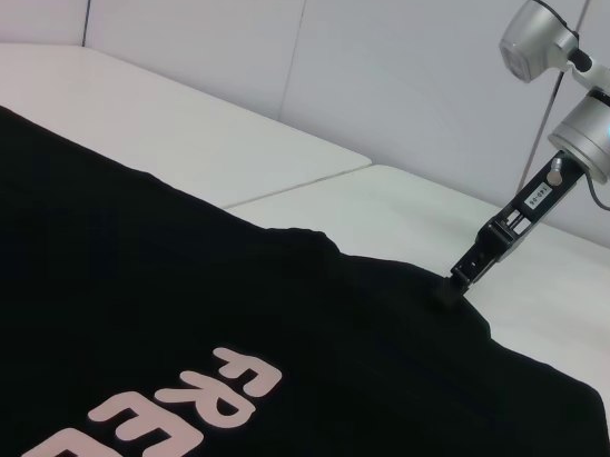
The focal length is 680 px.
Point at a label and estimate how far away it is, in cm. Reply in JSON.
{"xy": [542, 192], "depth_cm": 47.6}
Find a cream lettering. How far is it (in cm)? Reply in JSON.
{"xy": [210, 390], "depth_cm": 37.0}
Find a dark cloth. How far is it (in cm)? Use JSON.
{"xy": [128, 278], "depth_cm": 46.1}
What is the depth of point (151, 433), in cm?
32.8
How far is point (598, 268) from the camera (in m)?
0.741
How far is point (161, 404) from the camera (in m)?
0.350
